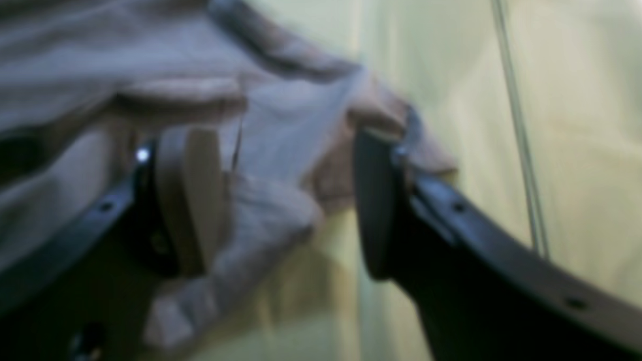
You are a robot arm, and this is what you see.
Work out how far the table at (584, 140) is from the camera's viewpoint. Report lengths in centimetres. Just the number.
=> 30.4
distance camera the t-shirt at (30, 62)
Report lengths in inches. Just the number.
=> 9.1
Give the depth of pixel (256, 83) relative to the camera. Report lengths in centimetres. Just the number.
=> 25.7
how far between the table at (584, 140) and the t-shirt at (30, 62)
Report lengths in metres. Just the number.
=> 0.421
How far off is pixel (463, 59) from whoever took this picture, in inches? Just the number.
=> 13.0
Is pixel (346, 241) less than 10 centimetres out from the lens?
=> Nope
